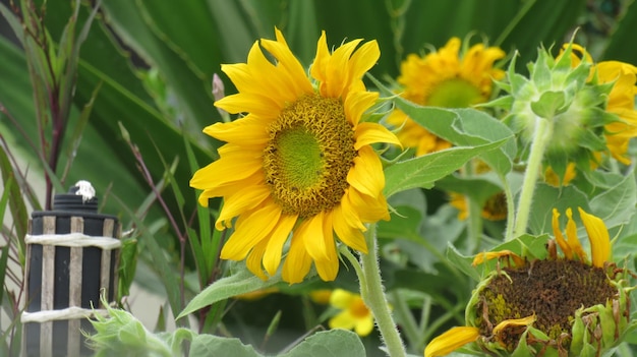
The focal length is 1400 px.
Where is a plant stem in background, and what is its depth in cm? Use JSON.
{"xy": [531, 174], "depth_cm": 112.4}
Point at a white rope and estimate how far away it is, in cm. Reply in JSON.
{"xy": [73, 240], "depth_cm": 107.3}
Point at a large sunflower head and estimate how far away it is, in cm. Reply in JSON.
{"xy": [296, 160], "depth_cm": 103.3}
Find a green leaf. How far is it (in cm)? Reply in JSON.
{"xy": [430, 167], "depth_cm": 94.7}
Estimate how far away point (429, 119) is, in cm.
109.2
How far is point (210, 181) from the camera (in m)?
1.003
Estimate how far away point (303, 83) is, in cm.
100.0
